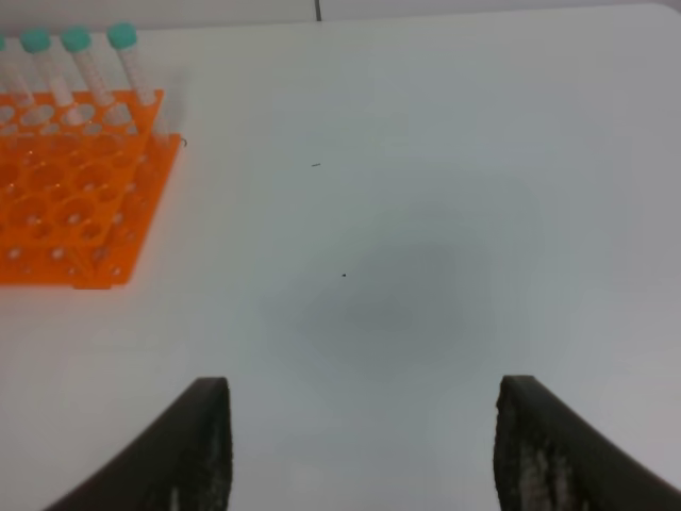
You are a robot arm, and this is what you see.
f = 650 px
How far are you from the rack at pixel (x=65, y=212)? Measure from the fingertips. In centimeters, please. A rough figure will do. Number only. 40
